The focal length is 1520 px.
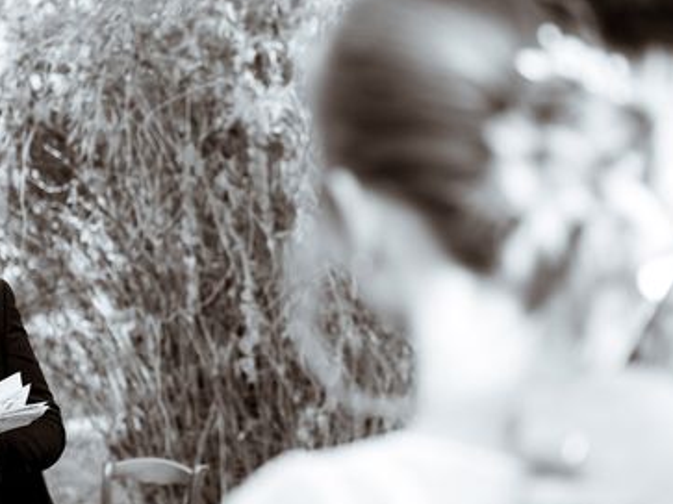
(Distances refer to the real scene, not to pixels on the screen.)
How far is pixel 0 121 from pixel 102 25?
2.01ft

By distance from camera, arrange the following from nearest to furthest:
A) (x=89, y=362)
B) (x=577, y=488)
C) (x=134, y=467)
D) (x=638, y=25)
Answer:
(x=577, y=488) → (x=638, y=25) → (x=134, y=467) → (x=89, y=362)

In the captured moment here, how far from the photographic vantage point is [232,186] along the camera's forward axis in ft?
20.9

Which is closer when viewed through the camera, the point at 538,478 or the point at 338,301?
the point at 538,478

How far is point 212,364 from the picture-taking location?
656cm

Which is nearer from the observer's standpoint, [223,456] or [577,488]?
[577,488]

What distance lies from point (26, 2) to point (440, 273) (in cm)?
580

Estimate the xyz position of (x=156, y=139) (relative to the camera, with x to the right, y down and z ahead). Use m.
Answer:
(-0.75, -0.47, 6.33)

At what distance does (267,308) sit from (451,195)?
5.76 m

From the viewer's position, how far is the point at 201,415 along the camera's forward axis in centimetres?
665

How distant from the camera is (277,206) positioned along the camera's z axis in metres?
6.40

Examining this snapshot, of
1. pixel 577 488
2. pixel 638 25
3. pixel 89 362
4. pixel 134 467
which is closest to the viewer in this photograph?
pixel 577 488

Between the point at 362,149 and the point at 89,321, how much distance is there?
5.85 metres

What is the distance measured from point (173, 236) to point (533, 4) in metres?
5.70

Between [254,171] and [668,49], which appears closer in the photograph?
[668,49]

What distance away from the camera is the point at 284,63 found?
625 centimetres

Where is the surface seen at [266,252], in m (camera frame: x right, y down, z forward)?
(-0.30, 0.00, 6.47)

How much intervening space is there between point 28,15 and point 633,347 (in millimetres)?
5746

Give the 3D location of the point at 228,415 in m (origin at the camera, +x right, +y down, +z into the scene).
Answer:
(-0.47, 0.71, 6.59)

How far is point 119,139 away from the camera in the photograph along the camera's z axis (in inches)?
248

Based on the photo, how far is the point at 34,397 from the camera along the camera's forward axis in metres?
3.62

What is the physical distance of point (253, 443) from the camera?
6.65 m

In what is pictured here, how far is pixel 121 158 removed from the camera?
6363 millimetres
